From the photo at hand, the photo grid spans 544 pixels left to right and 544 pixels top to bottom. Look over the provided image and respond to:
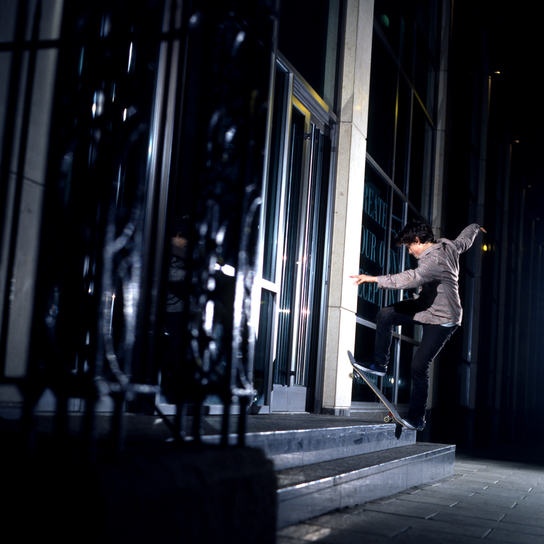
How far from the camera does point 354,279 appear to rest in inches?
304

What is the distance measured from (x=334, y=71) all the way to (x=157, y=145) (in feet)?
14.6

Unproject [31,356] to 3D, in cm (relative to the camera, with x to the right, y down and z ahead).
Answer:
(-77, 27, 216)

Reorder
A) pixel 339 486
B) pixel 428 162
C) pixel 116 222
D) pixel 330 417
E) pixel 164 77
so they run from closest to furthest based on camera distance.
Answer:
pixel 116 222
pixel 339 486
pixel 164 77
pixel 330 417
pixel 428 162

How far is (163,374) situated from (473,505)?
2.84m

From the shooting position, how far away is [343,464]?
4.81 metres

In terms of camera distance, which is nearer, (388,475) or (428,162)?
(388,475)

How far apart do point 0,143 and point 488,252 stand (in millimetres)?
17097

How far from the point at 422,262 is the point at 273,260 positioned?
1.53 metres

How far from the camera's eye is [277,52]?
22.7 feet

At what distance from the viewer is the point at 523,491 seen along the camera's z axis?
6819 mm

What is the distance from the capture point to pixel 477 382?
58.9 ft

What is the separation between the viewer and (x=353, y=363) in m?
7.72

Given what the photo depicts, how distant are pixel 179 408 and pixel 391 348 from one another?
29.8 ft

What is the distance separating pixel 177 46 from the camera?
510 cm

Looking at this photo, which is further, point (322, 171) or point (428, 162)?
point (428, 162)

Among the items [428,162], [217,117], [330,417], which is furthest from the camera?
[428,162]

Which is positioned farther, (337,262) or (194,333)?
(337,262)

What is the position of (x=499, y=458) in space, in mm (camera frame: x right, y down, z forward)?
(3987, 3275, 12022)

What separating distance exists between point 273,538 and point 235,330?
2.87 ft

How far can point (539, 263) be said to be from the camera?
33674 millimetres

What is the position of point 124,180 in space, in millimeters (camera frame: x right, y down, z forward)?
(-1044, -647, 4808)

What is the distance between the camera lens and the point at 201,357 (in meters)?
2.86
